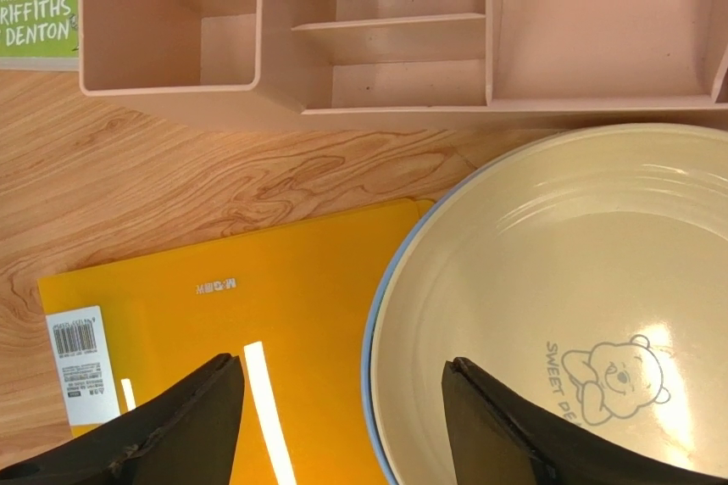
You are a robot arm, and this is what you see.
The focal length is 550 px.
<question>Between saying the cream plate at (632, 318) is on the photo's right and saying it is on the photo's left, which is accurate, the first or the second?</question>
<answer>The first.</answer>
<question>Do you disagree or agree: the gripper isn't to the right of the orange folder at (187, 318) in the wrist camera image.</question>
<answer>Disagree.</answer>
